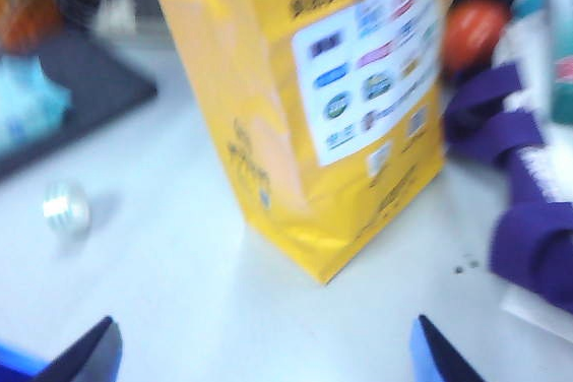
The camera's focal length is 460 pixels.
- Which side of the fingers is the bag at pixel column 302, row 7 on, and how far over (centimetres)?
- 0.3 cm to the right, more or less.
- How much approach distance remains between the fingertips and the bag (centimetres)?
- Still 13.7 cm.
